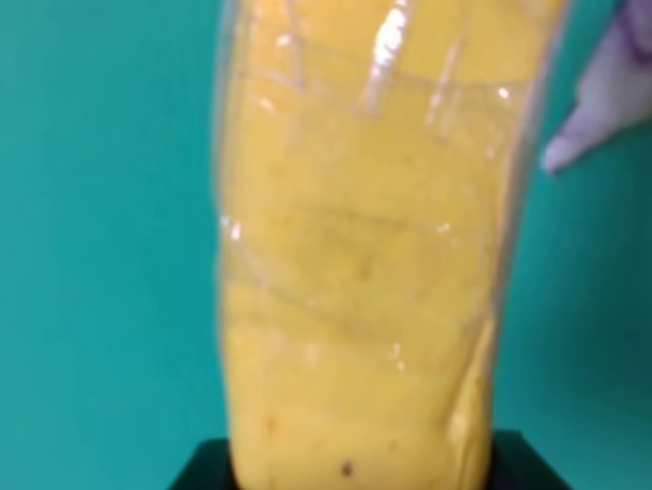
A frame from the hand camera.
Seen from the camera, the banana seen at [359, 271] lies at a depth of 10 centimetres.
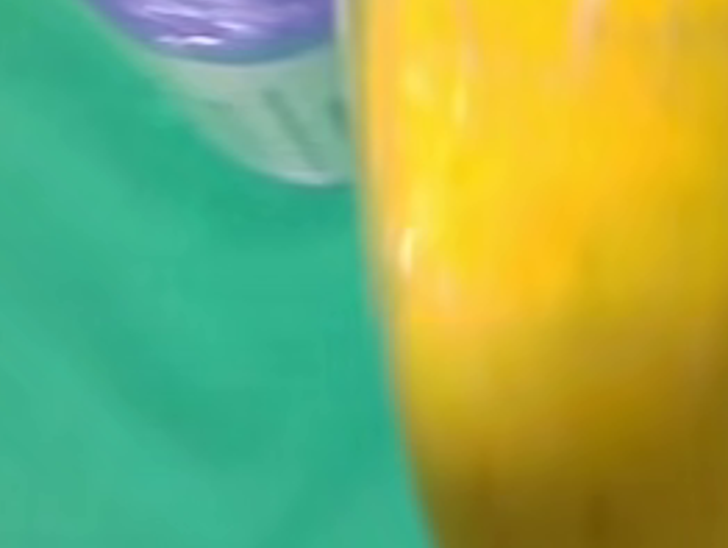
Seen from the camera, point [6, 20] lies at a depth of 37 centimetres.
